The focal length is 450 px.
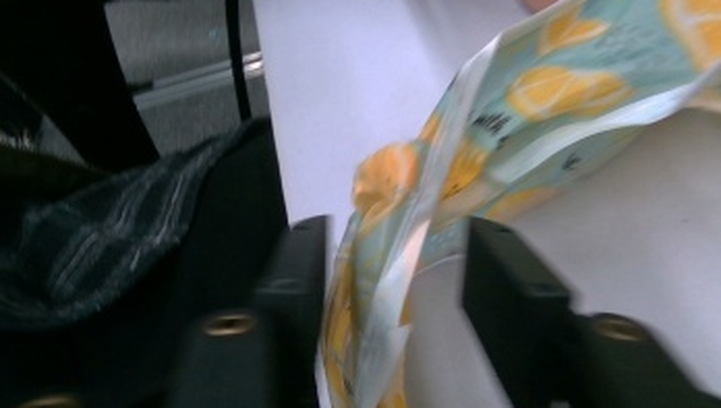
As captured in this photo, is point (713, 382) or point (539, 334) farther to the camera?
point (713, 382)

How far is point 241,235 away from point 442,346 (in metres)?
0.136

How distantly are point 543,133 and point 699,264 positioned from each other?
63 millimetres

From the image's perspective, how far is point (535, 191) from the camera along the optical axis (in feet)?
0.504

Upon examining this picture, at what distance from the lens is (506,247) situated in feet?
0.285

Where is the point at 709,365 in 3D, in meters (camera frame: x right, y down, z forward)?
(0.098, 0.045, 0.126)

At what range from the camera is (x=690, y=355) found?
0.421 ft

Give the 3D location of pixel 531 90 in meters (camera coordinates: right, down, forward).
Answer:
(0.052, -0.035, 0.140)

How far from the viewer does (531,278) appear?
0.075 metres

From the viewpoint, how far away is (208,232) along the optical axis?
245 mm

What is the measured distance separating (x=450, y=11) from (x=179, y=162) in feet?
0.601

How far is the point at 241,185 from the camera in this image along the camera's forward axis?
0.256 metres

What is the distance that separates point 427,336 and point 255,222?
0.423ft

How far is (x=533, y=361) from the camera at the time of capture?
0.228 ft

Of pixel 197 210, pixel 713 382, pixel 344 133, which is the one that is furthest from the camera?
pixel 197 210

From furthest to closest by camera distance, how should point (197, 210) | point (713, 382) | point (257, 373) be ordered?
point (197, 210)
point (713, 382)
point (257, 373)

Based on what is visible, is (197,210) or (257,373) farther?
(197,210)

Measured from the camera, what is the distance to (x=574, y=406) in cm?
6.2

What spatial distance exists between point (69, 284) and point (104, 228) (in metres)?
0.037

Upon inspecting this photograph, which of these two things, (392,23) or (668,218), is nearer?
(668,218)

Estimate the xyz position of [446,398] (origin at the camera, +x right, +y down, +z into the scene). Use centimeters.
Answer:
(2.6, 5.8, 13.4)

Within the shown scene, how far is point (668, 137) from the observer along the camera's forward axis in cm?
16.6

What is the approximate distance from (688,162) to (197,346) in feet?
0.566
